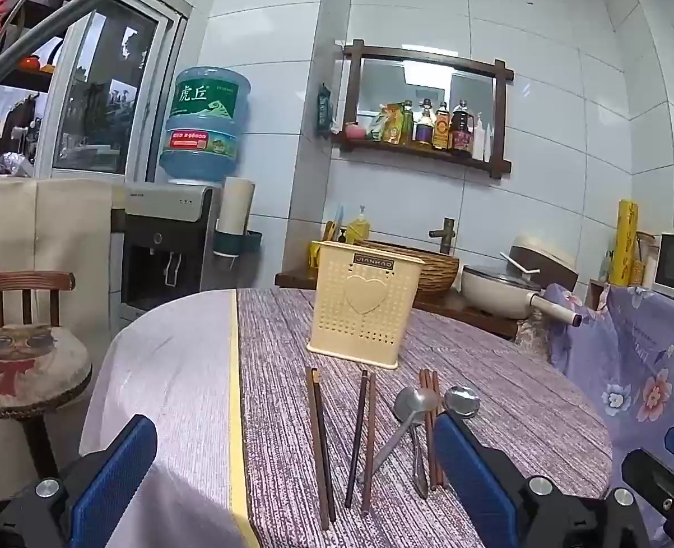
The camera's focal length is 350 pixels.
Operator: What is the distance between the camera and the cream perforated utensil holder at x=363, y=305? Round it.
Robot: 18 inches.
Operator: Going by depth from the camera, is the metal spoon at x=412, y=409 the nearer one relative to the spot at pixel x=170, y=403? Return a boolean.
Robot: False
Operator: The round table at x=489, y=422 and the spot at pixel x=167, y=517: which of them is farther from the lens?
Robot: The round table at x=489, y=422.
